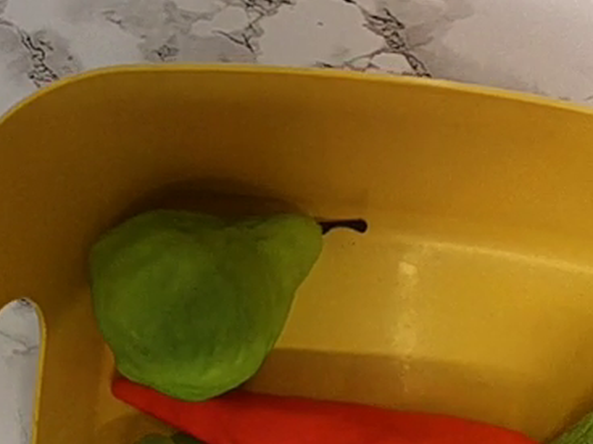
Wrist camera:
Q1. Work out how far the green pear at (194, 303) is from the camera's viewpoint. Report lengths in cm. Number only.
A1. 15.8

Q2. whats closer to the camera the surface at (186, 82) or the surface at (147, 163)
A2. surface at (186, 82)

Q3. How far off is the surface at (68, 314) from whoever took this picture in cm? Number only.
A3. 17.9

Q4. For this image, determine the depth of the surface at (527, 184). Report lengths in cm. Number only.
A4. 16.1

